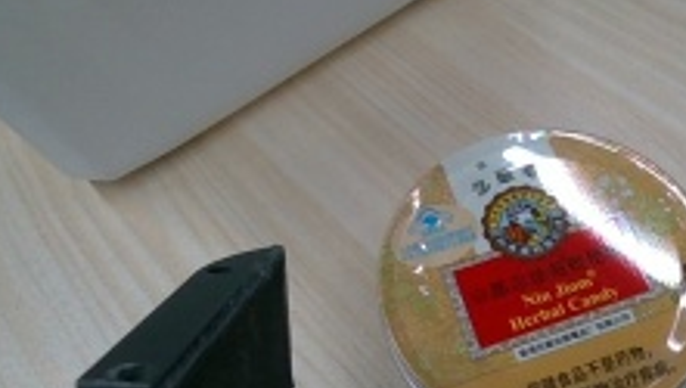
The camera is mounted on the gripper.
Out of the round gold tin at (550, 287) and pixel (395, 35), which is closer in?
round gold tin at (550, 287)
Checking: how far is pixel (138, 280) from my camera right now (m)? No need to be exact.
0.18
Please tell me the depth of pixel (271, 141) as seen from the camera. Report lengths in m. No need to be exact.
0.20
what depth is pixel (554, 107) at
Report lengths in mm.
183
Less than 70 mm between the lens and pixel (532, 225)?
no
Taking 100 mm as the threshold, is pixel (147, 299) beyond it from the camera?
yes
